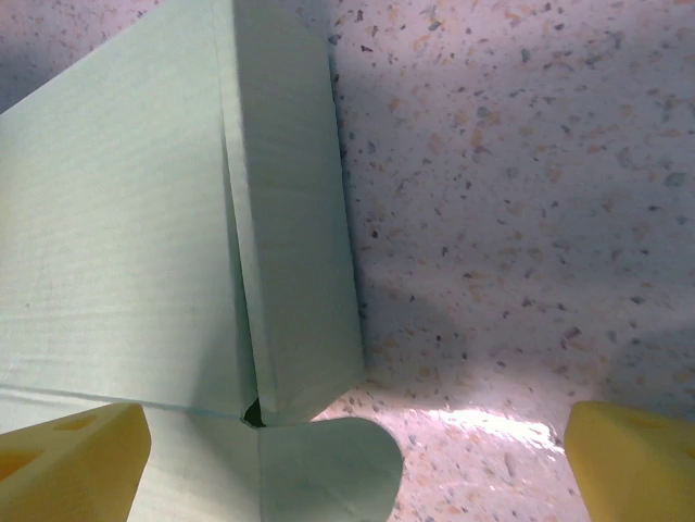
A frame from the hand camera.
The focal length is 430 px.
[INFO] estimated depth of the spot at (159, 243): 4.2 in
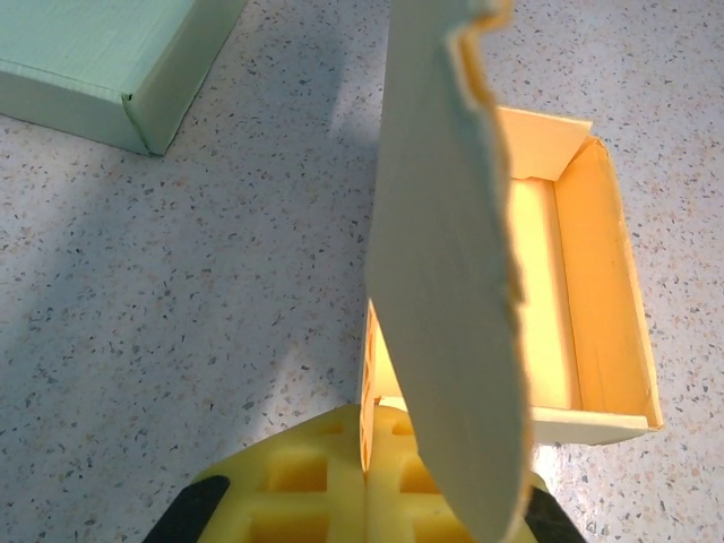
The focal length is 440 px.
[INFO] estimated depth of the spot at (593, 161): 8.6 in
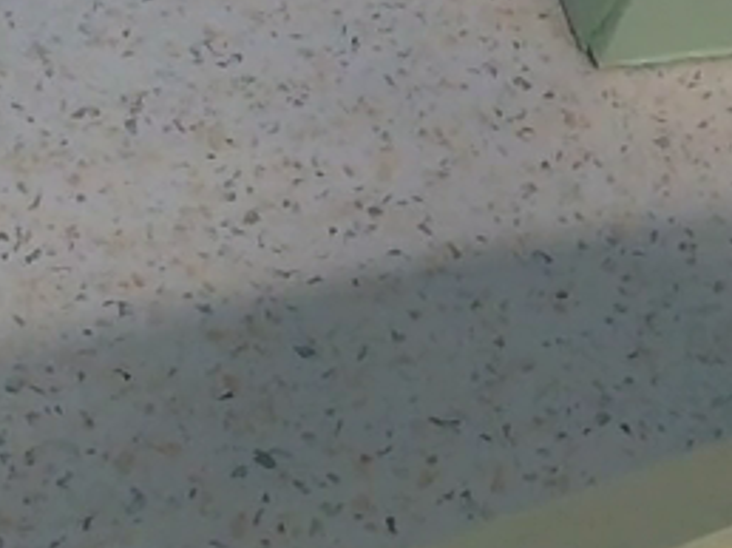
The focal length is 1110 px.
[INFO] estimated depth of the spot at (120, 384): 9.1 in
